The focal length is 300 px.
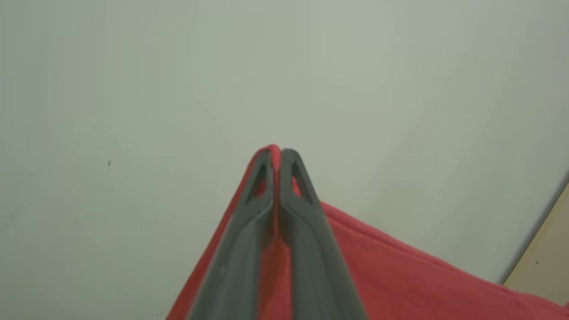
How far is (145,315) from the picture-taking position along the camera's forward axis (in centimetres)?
53.0

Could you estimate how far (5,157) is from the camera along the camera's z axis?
14.00 inches

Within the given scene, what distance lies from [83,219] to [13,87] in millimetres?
202

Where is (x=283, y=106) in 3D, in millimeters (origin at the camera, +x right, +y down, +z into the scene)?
(-2, -94, 524)

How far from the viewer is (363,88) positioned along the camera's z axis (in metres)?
0.58

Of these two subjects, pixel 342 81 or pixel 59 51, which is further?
pixel 342 81

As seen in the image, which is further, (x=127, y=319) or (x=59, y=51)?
(x=127, y=319)

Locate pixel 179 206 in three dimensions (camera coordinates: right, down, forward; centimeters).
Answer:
(-17.7, 7.8, 49.7)

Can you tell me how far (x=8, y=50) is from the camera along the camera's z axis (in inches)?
12.71

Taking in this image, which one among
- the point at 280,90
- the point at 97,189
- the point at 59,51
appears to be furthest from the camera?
the point at 280,90

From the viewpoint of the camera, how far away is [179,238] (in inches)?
20.34

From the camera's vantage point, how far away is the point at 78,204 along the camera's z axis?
0.42 m

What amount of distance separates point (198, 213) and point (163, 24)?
307 millimetres

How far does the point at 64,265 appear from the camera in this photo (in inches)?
17.04

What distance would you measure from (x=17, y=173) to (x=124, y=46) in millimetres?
219

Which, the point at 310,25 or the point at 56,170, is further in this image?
the point at 310,25

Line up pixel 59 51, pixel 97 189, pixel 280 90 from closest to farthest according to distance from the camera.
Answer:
1. pixel 59 51
2. pixel 97 189
3. pixel 280 90

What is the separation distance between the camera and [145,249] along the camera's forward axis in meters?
0.49

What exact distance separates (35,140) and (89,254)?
0.19 m

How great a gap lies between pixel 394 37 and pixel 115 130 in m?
0.51

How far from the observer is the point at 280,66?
0.49 metres

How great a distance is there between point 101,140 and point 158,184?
108mm

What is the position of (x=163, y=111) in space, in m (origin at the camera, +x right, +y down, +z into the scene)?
(-0.179, -0.072, 0.429)
